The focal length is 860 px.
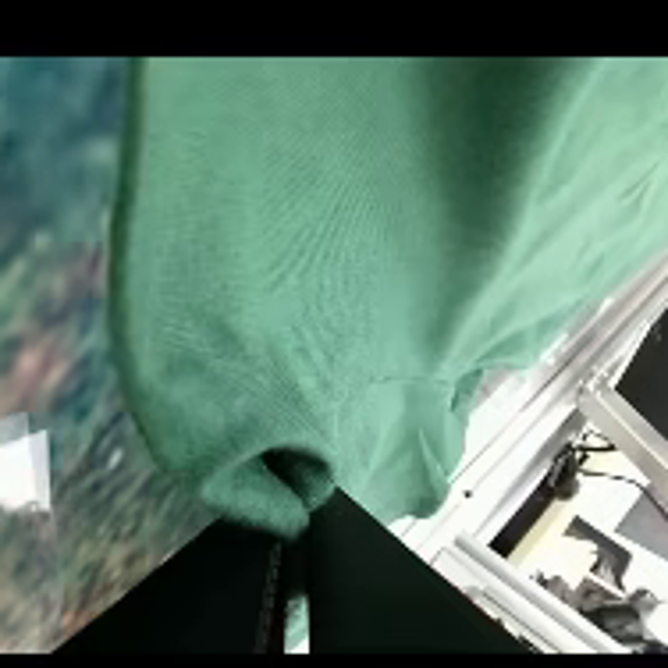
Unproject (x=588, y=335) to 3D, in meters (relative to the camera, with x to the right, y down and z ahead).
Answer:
(0.170, 0.001, 0.582)

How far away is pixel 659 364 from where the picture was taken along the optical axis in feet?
2.27

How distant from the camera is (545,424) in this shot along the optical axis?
0.55 meters

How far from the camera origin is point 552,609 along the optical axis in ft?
1.45

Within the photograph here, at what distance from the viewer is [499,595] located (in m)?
0.45

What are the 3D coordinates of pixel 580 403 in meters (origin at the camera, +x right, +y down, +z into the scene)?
(0.163, 0.046, 0.571)

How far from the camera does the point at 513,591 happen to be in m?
0.45

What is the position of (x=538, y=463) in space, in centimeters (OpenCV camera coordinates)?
(16.0, 10.2, 67.5)

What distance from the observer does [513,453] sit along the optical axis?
1.732 ft

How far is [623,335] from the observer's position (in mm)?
627

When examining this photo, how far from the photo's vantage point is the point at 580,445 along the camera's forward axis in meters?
0.71

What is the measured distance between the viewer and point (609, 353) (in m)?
0.61

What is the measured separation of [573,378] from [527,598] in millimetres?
176
